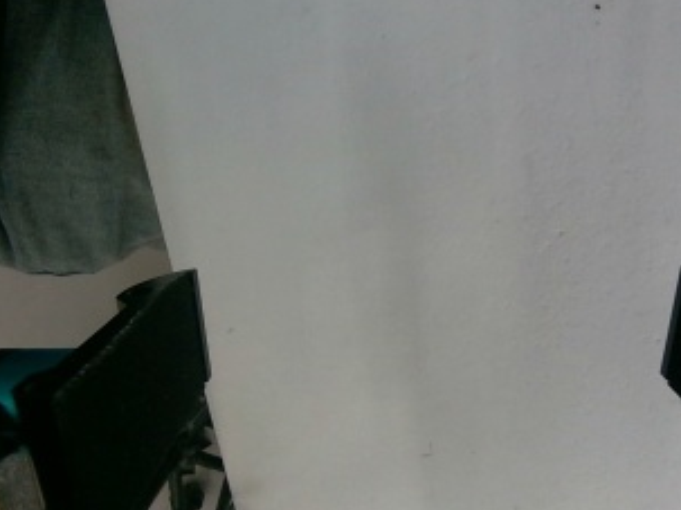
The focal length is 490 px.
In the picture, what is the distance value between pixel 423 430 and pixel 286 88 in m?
0.168

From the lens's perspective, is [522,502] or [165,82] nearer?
[165,82]

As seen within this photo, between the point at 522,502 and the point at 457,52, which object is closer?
the point at 457,52

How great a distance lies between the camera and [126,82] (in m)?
0.210

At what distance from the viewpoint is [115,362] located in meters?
0.072

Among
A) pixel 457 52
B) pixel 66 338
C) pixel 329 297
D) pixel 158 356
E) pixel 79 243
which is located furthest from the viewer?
pixel 66 338

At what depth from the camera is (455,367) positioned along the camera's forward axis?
223 millimetres

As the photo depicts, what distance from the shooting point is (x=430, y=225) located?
0.207 metres

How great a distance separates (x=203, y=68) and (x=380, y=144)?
3.08 inches

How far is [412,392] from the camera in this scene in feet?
0.752

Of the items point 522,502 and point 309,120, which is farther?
point 522,502

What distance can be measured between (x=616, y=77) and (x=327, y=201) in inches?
4.96

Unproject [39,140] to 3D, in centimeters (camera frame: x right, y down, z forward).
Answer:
(-18.0, -6.9, 30.8)

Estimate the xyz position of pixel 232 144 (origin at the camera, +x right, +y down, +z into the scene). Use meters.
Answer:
(-0.045, -0.046, 0.210)

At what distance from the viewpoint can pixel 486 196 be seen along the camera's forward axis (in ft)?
0.658

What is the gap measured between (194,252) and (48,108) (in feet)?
0.514

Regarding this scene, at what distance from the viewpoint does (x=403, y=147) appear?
0.657 ft

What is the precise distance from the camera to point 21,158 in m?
0.314

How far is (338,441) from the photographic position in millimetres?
242

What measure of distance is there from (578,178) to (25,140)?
31.1cm

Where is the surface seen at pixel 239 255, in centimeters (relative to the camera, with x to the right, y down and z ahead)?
(-4.4, 0.0, 22.2)

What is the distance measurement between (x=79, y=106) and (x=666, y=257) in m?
0.324

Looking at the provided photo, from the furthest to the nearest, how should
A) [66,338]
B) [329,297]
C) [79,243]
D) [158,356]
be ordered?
1. [66,338]
2. [79,243]
3. [329,297]
4. [158,356]
